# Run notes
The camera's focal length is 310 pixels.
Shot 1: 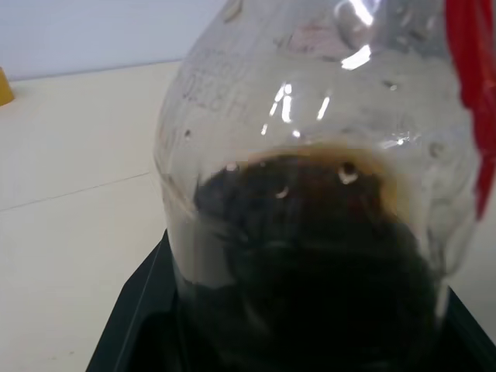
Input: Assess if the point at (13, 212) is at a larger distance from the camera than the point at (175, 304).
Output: Yes.
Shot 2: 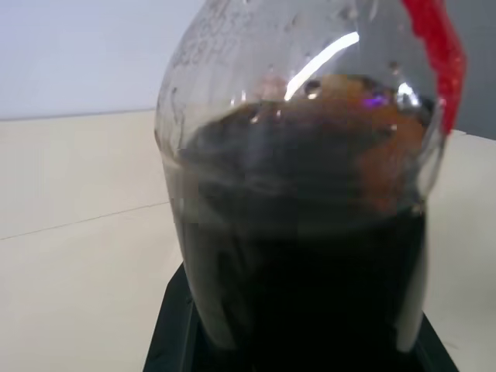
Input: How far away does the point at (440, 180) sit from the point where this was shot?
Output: 37.8 cm.
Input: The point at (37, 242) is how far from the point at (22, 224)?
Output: 3.2 cm.
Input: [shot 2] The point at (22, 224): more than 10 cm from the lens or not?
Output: Yes.
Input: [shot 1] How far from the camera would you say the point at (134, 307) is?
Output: 6.3 cm.
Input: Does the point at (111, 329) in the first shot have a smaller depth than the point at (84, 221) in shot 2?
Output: Yes.
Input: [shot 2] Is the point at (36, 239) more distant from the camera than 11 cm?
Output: Yes.
